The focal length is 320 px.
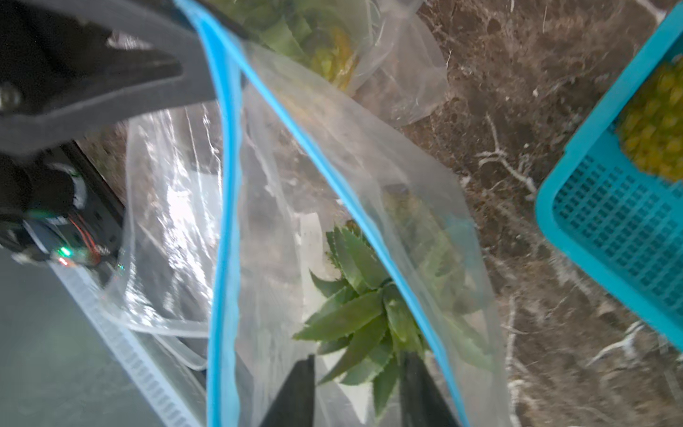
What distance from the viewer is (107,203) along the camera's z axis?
430 millimetres

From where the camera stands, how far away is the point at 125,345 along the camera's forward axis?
0.44 metres

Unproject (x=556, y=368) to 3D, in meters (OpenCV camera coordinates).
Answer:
(0.243, 0.161, 0.355)

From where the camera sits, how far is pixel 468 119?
358mm

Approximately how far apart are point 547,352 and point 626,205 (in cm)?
17.5

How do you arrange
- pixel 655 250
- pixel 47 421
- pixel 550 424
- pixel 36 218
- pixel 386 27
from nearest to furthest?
pixel 386 27, pixel 655 250, pixel 550 424, pixel 36 218, pixel 47 421

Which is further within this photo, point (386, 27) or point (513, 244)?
point (513, 244)

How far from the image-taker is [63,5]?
0.241ft

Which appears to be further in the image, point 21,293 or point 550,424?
point 21,293

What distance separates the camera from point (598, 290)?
1.128 feet

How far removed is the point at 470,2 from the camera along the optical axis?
0.35 m

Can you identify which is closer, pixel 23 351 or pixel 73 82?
pixel 73 82

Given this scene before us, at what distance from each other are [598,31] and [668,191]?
181 mm

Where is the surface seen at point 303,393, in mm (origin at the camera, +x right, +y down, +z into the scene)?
(-9, 42, 83)

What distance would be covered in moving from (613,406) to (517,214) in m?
0.22

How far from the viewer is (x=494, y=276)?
0.36 meters

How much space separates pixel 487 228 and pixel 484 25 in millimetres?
220

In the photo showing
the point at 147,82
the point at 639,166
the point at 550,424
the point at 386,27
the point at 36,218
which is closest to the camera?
the point at 147,82

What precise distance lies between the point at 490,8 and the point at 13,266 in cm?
69.7

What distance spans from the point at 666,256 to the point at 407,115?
316 mm

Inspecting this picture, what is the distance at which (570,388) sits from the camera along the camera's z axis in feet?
1.16

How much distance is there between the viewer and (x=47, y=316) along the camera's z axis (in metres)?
0.46

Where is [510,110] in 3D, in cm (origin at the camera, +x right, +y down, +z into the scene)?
(19.5, -11.1, 35.0)
